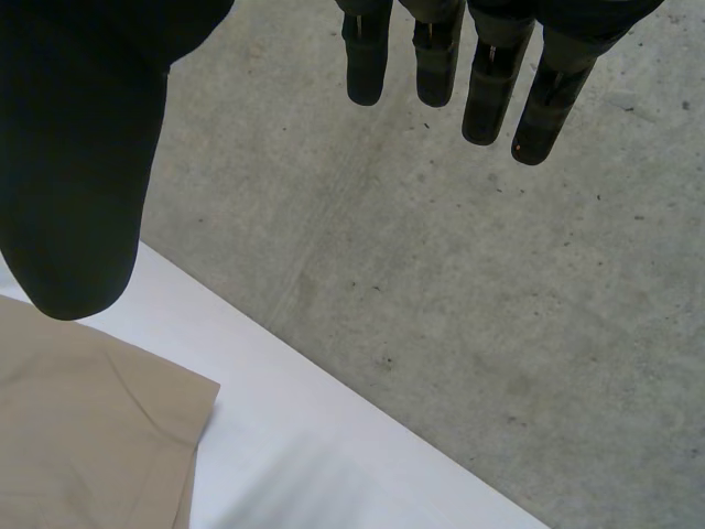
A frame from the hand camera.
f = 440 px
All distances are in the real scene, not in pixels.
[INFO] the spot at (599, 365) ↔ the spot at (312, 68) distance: 63.0 cm
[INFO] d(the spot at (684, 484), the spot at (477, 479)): 27.0 cm
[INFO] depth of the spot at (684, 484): 58.2 cm
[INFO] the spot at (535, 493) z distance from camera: 64.0 cm
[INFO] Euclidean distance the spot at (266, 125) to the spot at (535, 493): 72.3 cm
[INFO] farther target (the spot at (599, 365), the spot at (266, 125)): the spot at (266, 125)
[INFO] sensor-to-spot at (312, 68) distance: 71.3 cm
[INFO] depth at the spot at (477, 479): 65.7 cm
